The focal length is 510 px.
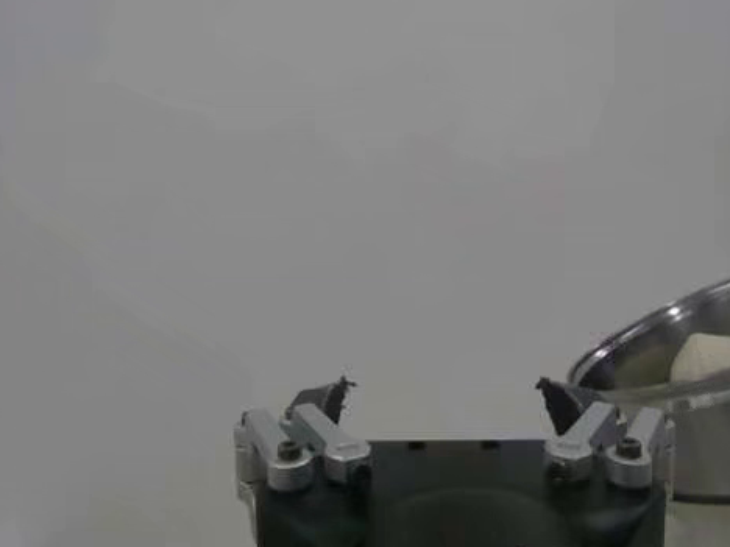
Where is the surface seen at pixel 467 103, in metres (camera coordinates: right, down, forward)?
(0.136, -0.225, 0.669)

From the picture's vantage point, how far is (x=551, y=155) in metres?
0.660

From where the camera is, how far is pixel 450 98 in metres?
0.669

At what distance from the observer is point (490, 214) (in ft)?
2.144

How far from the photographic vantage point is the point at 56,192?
65.7 centimetres

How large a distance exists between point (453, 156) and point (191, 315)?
38.5 centimetres

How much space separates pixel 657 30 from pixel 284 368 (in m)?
0.688

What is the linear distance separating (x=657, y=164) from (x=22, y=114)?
81.0 centimetres

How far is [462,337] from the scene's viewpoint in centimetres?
64.3

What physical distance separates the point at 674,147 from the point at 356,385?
0.535 meters

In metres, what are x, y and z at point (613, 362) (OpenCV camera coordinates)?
(0.230, 0.082, 0.452)

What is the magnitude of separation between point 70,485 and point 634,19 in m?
0.949

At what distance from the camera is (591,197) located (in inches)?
25.72

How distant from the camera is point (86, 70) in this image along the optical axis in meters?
0.665

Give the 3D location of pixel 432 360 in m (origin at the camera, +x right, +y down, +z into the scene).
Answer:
(0.087, 0.110, 0.643)

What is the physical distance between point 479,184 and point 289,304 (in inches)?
11.32

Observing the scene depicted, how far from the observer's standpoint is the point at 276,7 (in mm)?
678

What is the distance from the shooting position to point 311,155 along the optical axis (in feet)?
2.175
